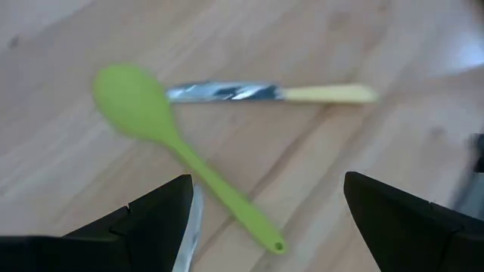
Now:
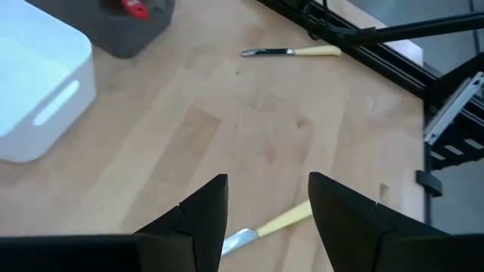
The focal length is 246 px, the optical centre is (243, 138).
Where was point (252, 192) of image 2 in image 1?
[294, 49]
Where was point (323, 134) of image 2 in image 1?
[395, 37]
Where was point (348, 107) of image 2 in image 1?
[434, 25]
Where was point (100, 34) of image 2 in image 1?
out of view
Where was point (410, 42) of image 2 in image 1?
out of view
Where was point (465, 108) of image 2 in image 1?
out of view
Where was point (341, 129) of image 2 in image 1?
[416, 44]
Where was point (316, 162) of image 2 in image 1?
[376, 61]
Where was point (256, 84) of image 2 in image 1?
out of view
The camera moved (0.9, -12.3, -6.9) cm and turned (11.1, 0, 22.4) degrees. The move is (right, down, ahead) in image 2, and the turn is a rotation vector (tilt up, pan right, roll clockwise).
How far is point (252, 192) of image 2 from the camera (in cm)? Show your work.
In image 1: (294, 49)
Lens distortion: small
Without the rotation = (294, 49) rotated by (-11.1, 0, -22.4) degrees = (264, 87)
Parallax in y = 87 - 192 = -105 px
Pixels from centre = 87 - 138 = -51 px
Depth = (focal length * move down - pixels from centre * move ahead) / parallax = (246 * (-12.3) - (-51) * (-6.9)) / (-105) = (-3025.8 - 351.9) / (-105) = -3377.7 / (-105) = 32.2 cm
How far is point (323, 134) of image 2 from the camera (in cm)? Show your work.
In image 1: (395, 37)
Lens distortion: small
Without the rotation = (395, 37) rotated by (-11.1, 0, -22.4) degrees = (346, 43)
Parallax in y = 43 - 134 = -91 px
Pixels from centre = 43 - 138 = -95 px
Depth = (focal length * move down - pixels from centre * move ahead) / parallax = (246 * (-12.3) - (-95) * (-6.9)) / (-91) = (-3025.8 - 655.5) / (-91) = -3681.3 / (-91) = 40.5 cm
